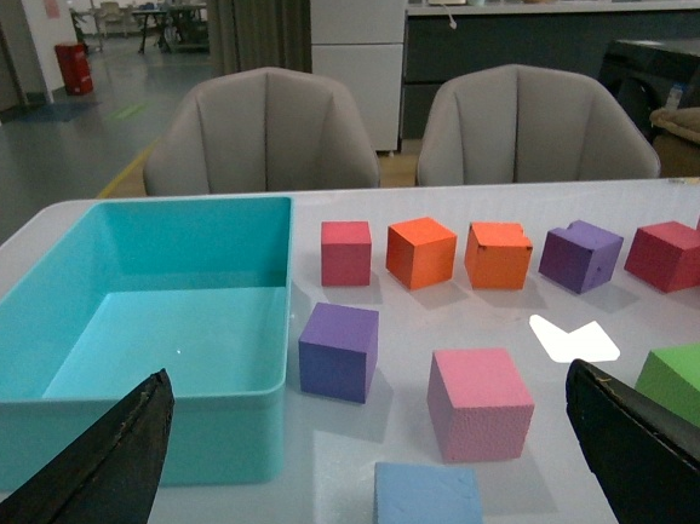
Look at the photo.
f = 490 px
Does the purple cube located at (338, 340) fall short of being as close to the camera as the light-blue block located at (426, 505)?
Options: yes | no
yes
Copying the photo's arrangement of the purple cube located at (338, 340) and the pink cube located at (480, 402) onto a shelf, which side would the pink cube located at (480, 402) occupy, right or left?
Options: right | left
right
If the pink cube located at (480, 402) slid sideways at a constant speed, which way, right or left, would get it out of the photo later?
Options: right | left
left
